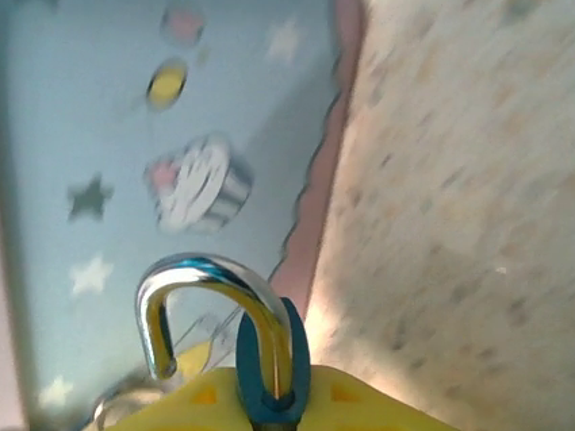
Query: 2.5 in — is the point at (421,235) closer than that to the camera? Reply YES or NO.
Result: NO.
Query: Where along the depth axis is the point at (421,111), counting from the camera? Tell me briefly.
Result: Looks like 3.3 in.
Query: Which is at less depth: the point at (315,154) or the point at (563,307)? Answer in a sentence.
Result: It looks like the point at (563,307) is nearer.
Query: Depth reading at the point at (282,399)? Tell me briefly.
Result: Looks like 3.1 in.
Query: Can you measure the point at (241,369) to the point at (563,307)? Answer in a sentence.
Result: It comes to 1.8 in.
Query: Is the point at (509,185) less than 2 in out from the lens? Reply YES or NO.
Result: NO.
